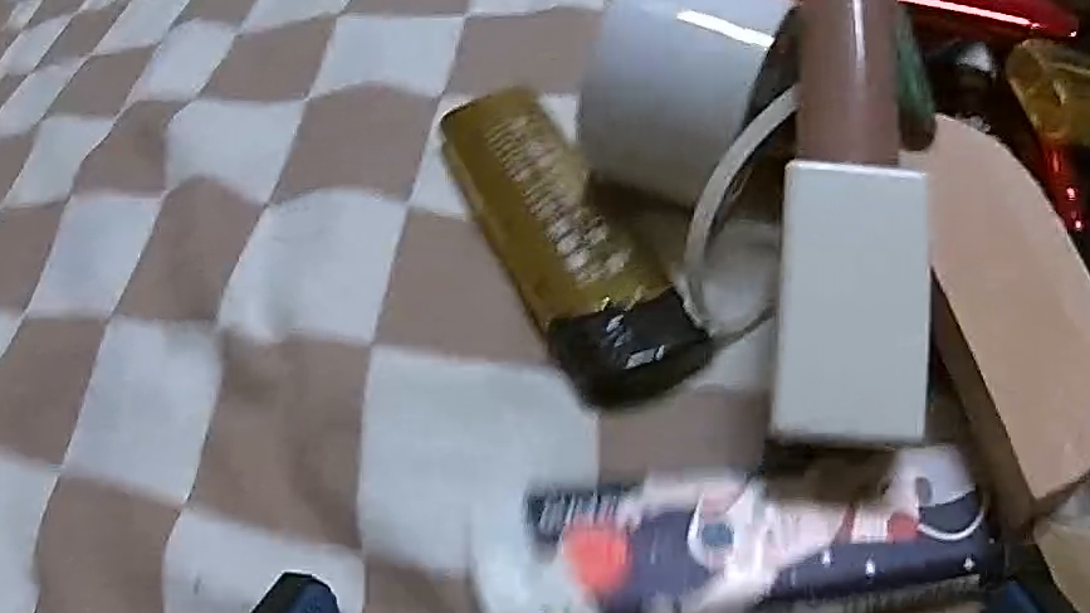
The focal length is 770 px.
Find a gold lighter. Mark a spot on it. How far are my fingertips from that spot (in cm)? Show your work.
Where the fingertips would meet: pixel (654, 562), depth ≈ 13.1 cm
Gold lighter: pixel (558, 234), depth ≈ 13.9 cm
Ahead = object depth - fingertip depth = 13.9 - 13.1 = 0.8 cm
Right of the fingertips ≈ -1.7 cm
Down from the fingertips ≈ -5.8 cm
Straight-line distance = √(ahead² + right² + down²) = √(0.8² + (-1.7)² + (-5.8)²) = 6.1 cm
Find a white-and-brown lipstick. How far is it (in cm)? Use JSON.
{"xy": [847, 200], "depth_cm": 10.5}
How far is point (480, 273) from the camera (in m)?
0.144
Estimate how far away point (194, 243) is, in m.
0.154
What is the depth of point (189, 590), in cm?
11.2
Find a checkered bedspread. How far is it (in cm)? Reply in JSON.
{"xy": [160, 278], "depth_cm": 15.0}
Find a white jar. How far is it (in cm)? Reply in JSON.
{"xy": [677, 77], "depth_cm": 12.2}
